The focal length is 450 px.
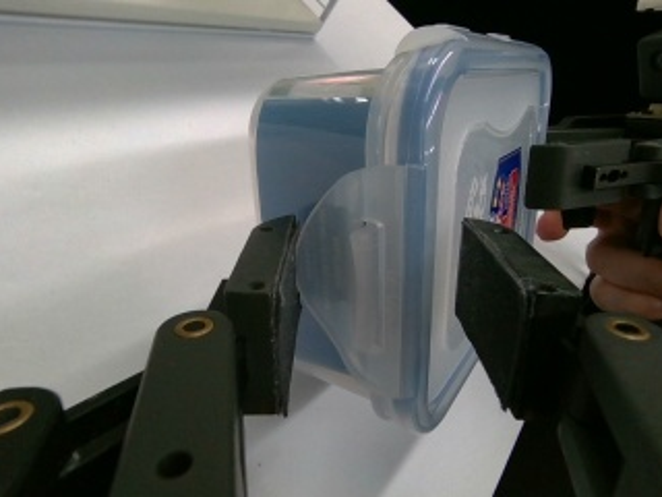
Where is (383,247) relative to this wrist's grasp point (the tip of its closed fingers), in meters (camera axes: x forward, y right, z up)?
(-0.015, 0.000, 0.002)

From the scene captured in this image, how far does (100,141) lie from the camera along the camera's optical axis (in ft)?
0.575

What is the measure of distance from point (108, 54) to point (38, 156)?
0.246 ft

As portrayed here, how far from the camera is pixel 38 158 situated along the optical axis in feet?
0.514

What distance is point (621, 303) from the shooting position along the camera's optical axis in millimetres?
217

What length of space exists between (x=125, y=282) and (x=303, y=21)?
24.2 centimetres

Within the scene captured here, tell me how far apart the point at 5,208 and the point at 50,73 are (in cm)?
7.2

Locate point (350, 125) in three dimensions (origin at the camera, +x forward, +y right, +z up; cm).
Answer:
(10.3, 0.5, 2.8)

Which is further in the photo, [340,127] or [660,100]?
[660,100]

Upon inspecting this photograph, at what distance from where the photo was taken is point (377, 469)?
0.510ft

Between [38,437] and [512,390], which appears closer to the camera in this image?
[38,437]

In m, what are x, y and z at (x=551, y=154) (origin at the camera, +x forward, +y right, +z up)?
(0.153, 0.076, 0.032)

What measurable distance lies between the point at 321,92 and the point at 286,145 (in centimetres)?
1.7

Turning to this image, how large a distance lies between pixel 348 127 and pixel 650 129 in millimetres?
170

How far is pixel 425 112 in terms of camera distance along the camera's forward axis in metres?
0.090

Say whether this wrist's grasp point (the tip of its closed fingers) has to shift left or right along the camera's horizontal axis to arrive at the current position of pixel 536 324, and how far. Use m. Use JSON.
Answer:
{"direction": "right", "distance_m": 0.023}

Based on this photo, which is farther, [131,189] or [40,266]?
[131,189]

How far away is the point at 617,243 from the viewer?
0.214 metres

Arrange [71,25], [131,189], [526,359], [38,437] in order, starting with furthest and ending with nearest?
1. [71,25]
2. [131,189]
3. [526,359]
4. [38,437]

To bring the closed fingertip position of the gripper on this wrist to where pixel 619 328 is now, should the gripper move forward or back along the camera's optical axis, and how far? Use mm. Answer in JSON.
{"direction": "back", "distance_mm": 43}

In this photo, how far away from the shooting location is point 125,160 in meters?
0.177

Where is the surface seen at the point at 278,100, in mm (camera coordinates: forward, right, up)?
(117, -14, 38)

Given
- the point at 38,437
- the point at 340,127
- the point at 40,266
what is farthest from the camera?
the point at 40,266

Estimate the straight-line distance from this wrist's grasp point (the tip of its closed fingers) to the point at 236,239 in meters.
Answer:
0.088

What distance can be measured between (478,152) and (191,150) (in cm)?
12.8

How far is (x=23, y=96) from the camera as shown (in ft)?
0.553

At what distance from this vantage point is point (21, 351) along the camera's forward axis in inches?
4.76
